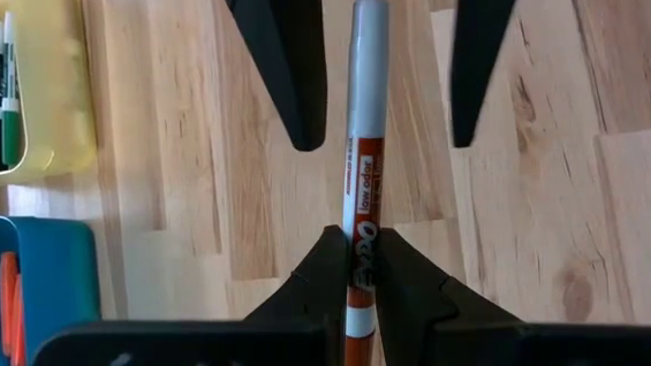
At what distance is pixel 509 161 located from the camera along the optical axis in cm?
24.4

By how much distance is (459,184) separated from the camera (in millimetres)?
251

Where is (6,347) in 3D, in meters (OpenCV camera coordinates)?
(-0.272, 0.140, 0.320)

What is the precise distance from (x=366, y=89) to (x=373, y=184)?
0.024 m

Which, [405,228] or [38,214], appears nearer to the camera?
[405,228]

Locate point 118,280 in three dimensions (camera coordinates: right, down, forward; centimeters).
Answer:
(-17.2, 8.1, 31.1)

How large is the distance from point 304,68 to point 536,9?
0.229 m

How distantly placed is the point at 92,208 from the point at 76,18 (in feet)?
0.539

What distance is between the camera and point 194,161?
29.8 cm

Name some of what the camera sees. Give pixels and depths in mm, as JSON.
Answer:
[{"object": "grey cap", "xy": [369, 82], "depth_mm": 90}]

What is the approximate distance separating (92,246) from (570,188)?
0.365m

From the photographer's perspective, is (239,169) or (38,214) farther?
(38,214)

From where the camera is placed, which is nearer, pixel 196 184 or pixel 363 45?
pixel 363 45

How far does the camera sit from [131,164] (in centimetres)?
31.2

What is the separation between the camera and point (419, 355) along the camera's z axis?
0.063 m

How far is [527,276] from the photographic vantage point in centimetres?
23.9

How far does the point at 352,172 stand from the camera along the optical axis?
9.6 cm

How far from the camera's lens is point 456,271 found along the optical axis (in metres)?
0.250
